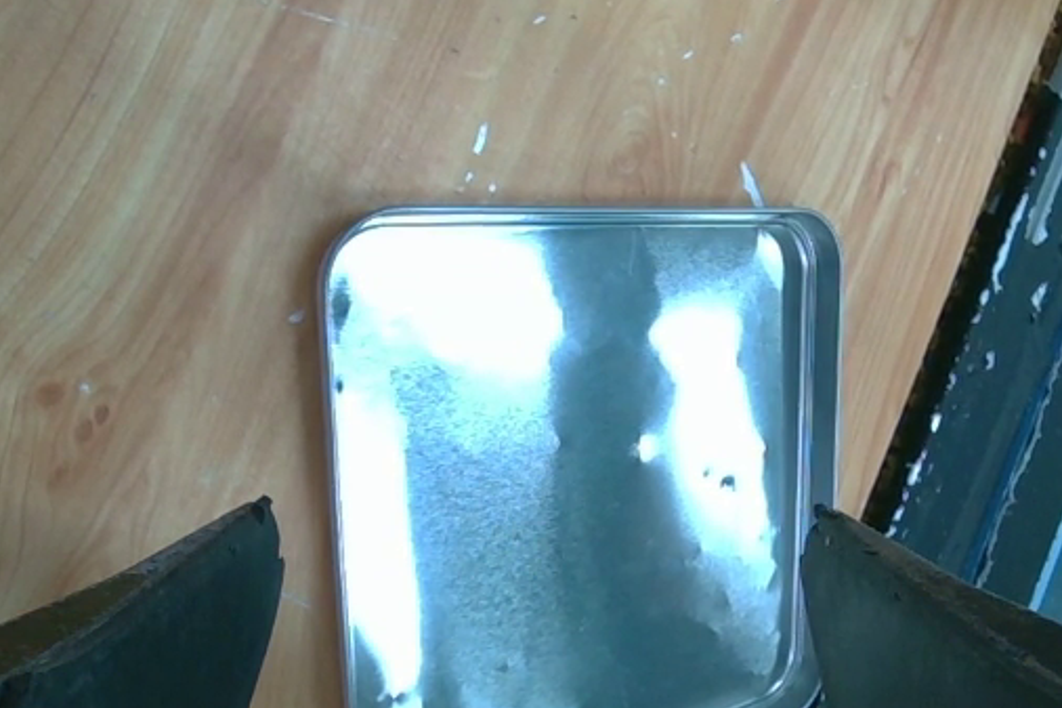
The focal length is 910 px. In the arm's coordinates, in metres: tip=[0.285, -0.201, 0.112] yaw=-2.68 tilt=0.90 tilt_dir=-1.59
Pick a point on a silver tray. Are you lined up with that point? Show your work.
Silver tray: pixel (580, 356)
Spot straight below the gripper: (345, 439)
Offset right in the picture ≈ 0.074 m
Offset up in the picture ≈ 0.019 m
Picture right, in the arm's axes = (cos(yaw), sin(yaw)) = (cos(-2.68), sin(-2.68)) = (-0.895, -0.445)
Picture up, in the arm's axes = (-sin(yaw), cos(yaw)) = (0.445, -0.895)
Move = offset right × picture right + offset up × picture up = 0.074 × (-0.895, -0.445) + 0.019 × (0.445, -0.895) = (-0.058, -0.050) m
New position = tip + move = (0.285, -0.201) + (-0.058, -0.050) = (0.227, -0.251) m
Length of the move = √((-0.058)² + (-0.050)²) = 0.077 m
Lined up (within 0.02 m)? 0.077 ≥ 0.02, so no
